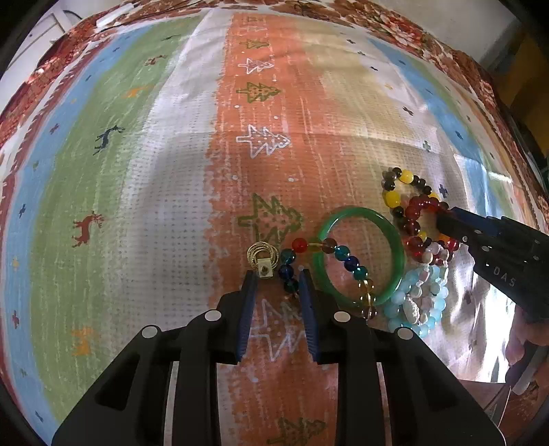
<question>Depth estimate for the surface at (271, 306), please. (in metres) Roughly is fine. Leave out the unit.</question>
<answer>0.12</answer>
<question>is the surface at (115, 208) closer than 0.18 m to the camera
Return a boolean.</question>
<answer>true</answer>
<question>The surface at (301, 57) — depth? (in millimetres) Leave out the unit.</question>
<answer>215</answer>
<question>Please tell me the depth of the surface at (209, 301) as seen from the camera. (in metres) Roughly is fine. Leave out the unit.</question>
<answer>0.11</answer>
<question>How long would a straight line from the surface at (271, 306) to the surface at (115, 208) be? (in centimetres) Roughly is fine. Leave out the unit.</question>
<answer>12</answer>
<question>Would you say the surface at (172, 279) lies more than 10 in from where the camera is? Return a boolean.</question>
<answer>false</answer>
